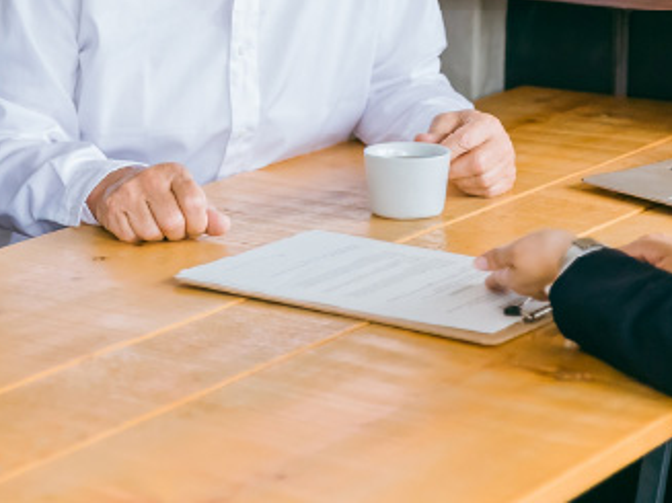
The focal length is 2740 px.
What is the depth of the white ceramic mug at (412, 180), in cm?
284.8
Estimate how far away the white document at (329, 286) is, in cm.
261.3
